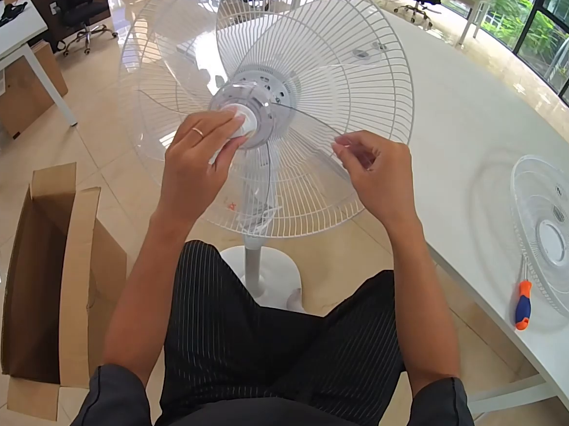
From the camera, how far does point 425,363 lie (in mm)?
315

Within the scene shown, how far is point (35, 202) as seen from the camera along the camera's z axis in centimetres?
81.5

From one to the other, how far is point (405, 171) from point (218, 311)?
47.2cm

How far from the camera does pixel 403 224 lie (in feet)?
1.043

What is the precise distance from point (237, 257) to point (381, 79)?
2.950ft

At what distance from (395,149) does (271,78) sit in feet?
0.703

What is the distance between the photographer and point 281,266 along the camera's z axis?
124.6cm

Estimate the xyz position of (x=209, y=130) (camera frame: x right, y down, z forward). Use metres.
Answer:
(-0.079, -0.088, 0.303)

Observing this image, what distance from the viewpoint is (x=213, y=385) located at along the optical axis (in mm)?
473

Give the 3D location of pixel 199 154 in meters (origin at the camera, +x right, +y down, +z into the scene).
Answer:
(-0.084, -0.059, 0.287)

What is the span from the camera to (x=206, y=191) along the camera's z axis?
1.031 feet

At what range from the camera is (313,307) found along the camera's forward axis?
1236 millimetres

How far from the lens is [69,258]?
26.84 inches

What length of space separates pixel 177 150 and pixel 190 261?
0.433 metres

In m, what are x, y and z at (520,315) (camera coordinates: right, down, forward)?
(0.467, 0.206, 0.424)

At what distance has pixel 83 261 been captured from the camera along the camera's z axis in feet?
2.246
